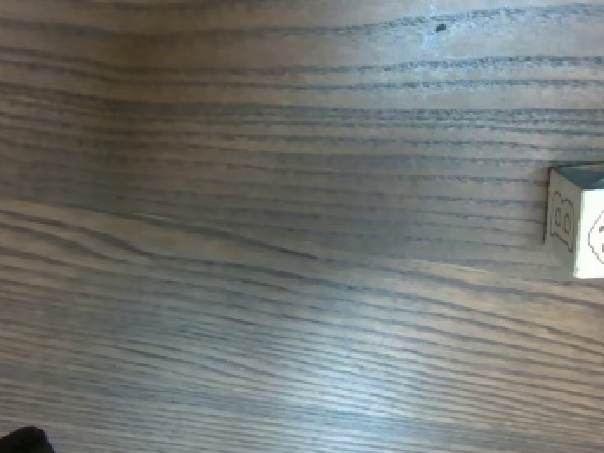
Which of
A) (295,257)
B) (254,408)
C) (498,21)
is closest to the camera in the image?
(498,21)

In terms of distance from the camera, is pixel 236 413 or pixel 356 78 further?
pixel 236 413

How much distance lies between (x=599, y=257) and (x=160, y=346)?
6.47 inches

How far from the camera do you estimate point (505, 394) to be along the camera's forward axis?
0.23 metres

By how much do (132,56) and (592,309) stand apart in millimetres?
192

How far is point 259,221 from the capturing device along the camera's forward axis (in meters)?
0.21

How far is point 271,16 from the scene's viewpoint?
7.19 inches

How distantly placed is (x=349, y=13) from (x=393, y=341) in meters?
0.12

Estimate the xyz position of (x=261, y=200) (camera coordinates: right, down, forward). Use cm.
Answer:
(-1.4, -0.9, 20.3)

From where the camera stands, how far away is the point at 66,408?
9.35 inches

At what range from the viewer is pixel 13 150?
201 mm

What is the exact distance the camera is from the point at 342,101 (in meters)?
0.19

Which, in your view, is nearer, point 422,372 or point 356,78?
point 356,78

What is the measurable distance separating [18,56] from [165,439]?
0.519 ft

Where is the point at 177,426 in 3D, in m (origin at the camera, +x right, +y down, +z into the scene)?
(-0.052, 0.085, 0.238)

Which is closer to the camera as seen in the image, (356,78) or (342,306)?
(356,78)

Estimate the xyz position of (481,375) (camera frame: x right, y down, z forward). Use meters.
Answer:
(0.074, 0.062, 0.225)

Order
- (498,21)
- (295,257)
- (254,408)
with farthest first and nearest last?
1. (254,408)
2. (295,257)
3. (498,21)

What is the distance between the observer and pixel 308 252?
209 mm

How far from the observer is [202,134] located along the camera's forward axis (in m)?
0.20

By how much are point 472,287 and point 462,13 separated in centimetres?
9.8

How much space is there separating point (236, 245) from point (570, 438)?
6.60 inches

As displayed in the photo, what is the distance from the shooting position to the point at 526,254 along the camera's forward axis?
0.677ft
